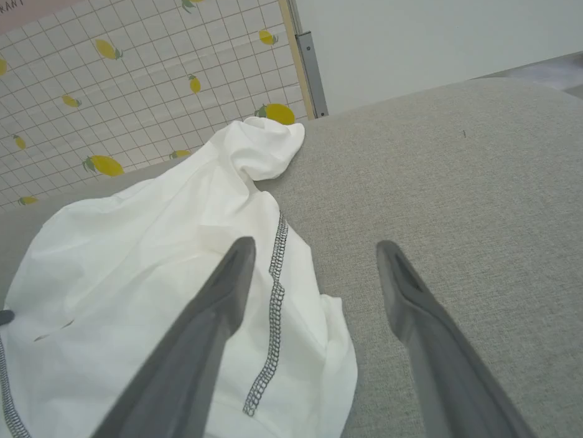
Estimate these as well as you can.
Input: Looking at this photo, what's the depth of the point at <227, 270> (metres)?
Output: Somewhere near 0.092 m.
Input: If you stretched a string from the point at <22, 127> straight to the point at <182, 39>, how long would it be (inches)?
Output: Around 22.5 in.
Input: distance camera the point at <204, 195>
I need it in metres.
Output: 0.290 m, roughly.
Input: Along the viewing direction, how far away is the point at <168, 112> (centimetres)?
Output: Approximately 93.2 cm.
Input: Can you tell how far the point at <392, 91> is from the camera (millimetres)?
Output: I'd say 1055 mm.
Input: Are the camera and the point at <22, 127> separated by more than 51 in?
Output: no
